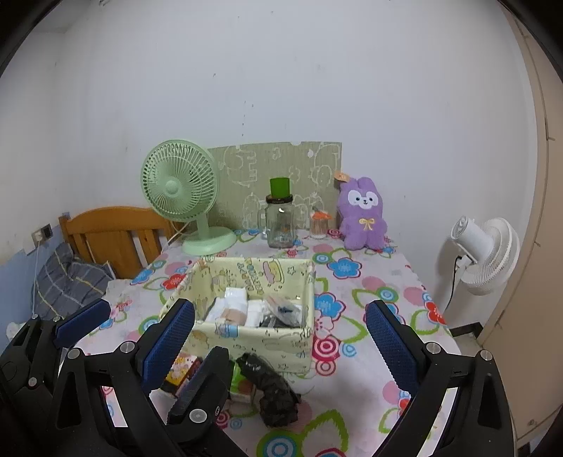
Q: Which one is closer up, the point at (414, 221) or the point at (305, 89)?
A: The point at (305, 89).
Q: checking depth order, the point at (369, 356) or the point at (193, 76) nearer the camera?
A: The point at (369, 356).
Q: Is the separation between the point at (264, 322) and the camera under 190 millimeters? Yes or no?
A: No.
